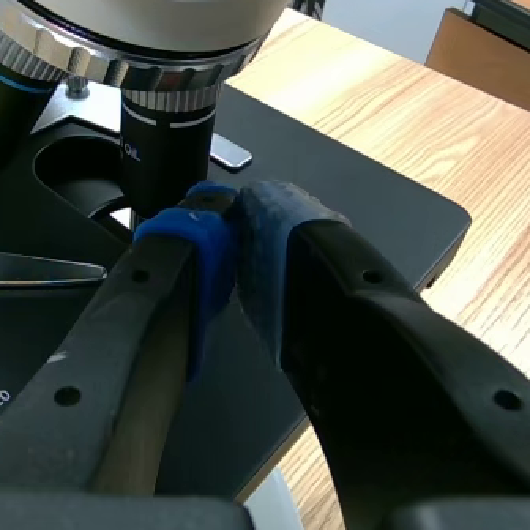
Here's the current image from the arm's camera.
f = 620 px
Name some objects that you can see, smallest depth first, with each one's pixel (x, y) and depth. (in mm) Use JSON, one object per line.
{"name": "blue object", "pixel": [215, 240], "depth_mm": 113}
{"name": "blue object", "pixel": [268, 212], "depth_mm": 118}
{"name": "black object", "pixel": [163, 155], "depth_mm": 139}

